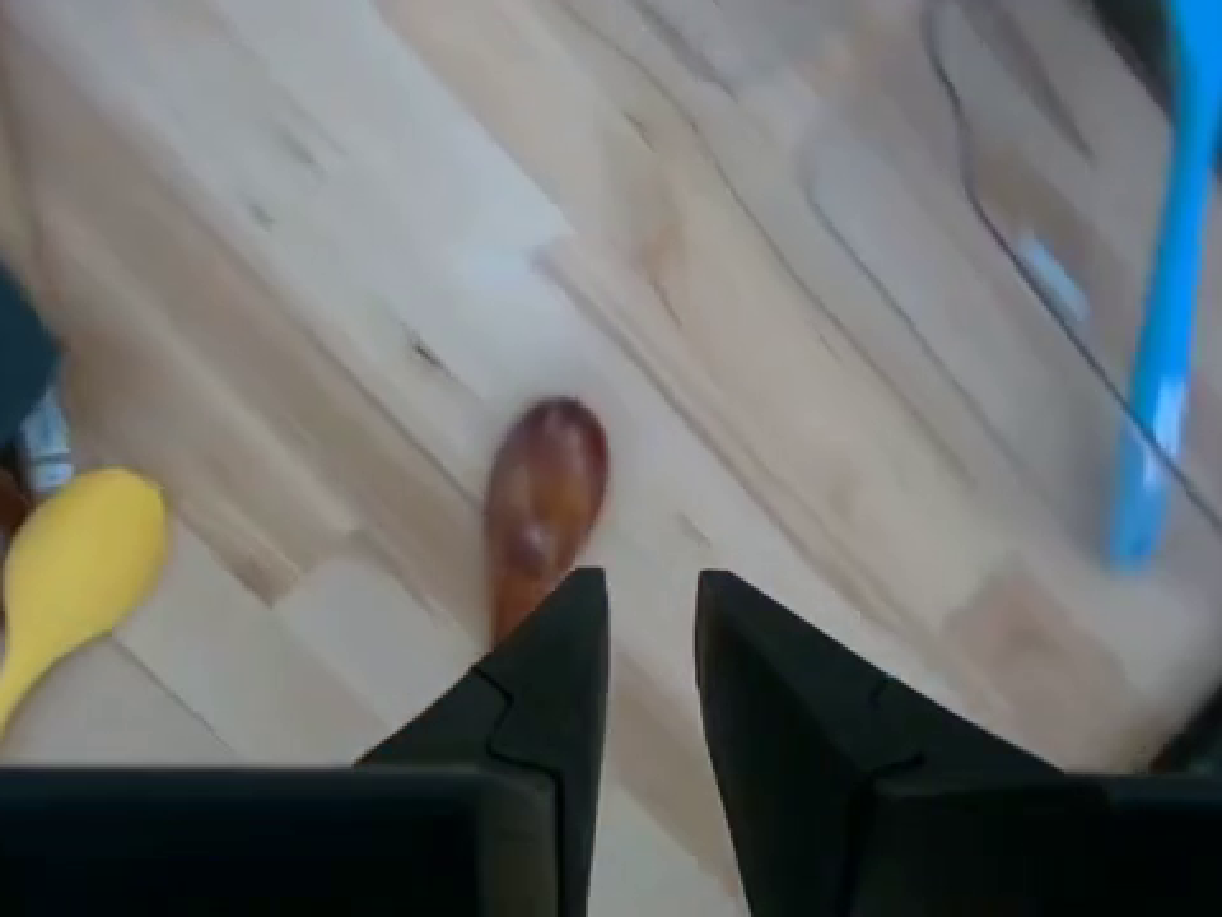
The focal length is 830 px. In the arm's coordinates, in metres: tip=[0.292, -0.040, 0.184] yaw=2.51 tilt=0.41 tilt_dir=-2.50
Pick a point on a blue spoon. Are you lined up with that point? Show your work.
Blue spoon: at (1218, 54)
Where the gripper would land: (542, 531)
Offset right in the picture ~ 0.210 m
Offset up in the picture ~ 0.153 m
Picture right, in the arm's axes = (cos(yaw), sin(yaw)) = (cos(2.51), sin(2.51)) = (-0.807, 0.590)
Picture up, in the arm's axes = (-sin(yaw), cos(yaw)) = (-0.590, -0.807)
Move = offset right * picture right + offset up * picture up = 0.210 * (-0.807, 0.590) + 0.153 * (-0.590, -0.807) = (-0.260, 0.000) m
Target = tip + move = (0.292, -0.040) + (-0.260, 0.000) = (0.032, -0.040) m
Length of the move = sqrt((-0.260)**2 + 0.000**2) = 0.260 m
Lined up (within 0.02 m)? 0.260 >= 0.02, so no
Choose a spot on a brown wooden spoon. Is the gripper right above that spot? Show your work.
Brown wooden spoon: at (551, 472)
Where the gripper would land: (542, 531)
Offset right in the picture ~ 0.002 m
Offset up in the picture ~ 0.020 m
Picture right, in the arm's axes = (cos(yaw), sin(yaw)) = (cos(2.51), sin(2.51)) = (-0.807, 0.590)
Picture up, in the arm's axes = (-sin(yaw), cos(yaw)) = (-0.590, -0.807)
Move = offset right * picture right + offset up * picture up = 0.002 * (-0.807, 0.590) + 0.020 * (-0.590, -0.807) = (-0.013, -0.015) m
Target = tip + move = (0.292, -0.040) + (-0.013, -0.015) = (0.279, -0.055) m
Length of the move = sqrt((-0.013)**2 + (-0.015)**2) = 0.01985 m
Lined up (within 0.02 m)? 0.01985 < 0.02, so yes
